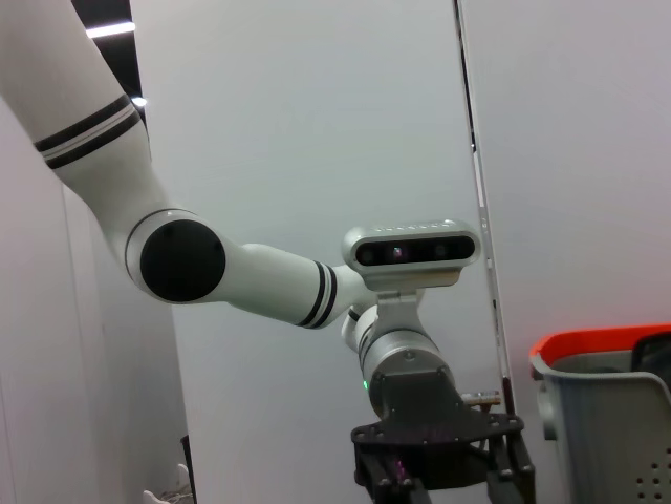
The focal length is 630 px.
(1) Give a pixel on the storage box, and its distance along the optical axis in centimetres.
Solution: (619, 421), 43 cm
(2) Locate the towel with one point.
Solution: I don't see any towel in this image.
